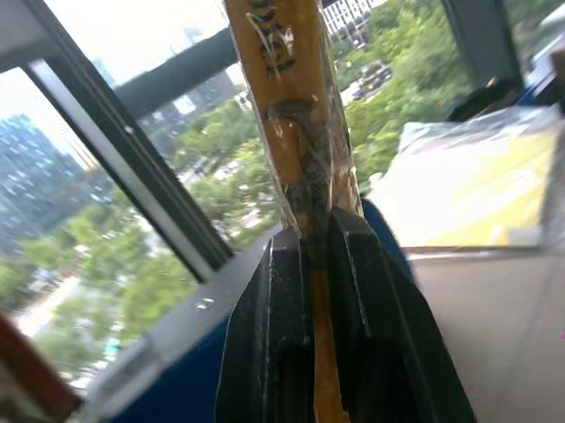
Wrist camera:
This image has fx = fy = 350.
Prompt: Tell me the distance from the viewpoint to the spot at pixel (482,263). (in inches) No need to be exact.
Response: 14 inches

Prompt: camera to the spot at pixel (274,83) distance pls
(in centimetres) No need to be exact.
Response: 9 centimetres

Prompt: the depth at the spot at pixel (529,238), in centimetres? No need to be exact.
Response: 35 centimetres

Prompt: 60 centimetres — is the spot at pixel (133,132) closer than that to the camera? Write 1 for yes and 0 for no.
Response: 0

